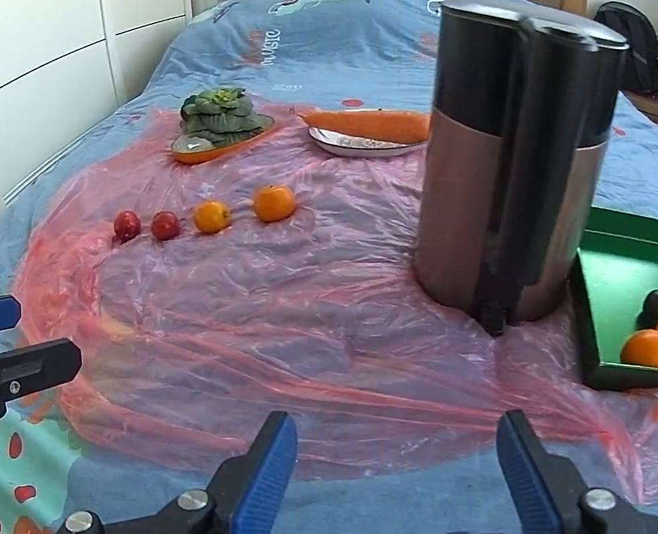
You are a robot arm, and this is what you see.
Relative to the camera, pixel (75, 436) sits at a depth of 26.1 centimetres.
Comparing how far pixel (137, 489) and pixel (625, 236) are from the camera, the farther is pixel (625, 236).
Of pixel (414, 489) and pixel (97, 227), the more remote from the camera is pixel (97, 227).
The distance from the camera to pixel (646, 353) comes out to 23.2 centimetres.
